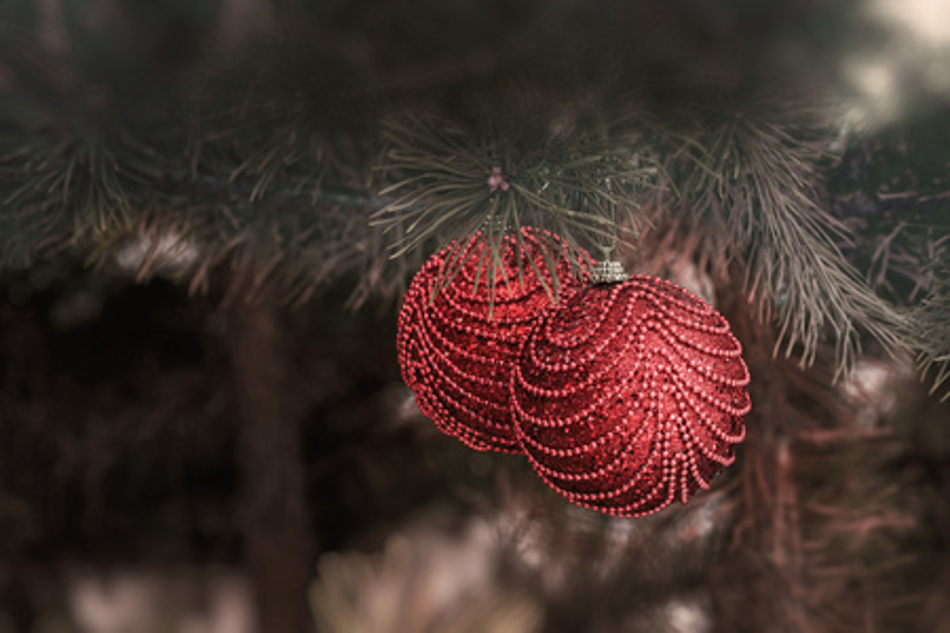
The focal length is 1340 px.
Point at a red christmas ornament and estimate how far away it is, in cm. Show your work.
Location: (630, 395)
Edge pixels: (541, 475), (720, 315)
Span in pixels = sqrt((720 - 541)^2 + (475 - 315)^2) = 240 px
Real span ≈ 8.0 cm
Depth = focal length * real span / span in pixels = 1340 * 8.0 / 240 = 44.7 cm
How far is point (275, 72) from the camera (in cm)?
44.5
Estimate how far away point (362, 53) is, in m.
0.429
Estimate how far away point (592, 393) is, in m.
0.442
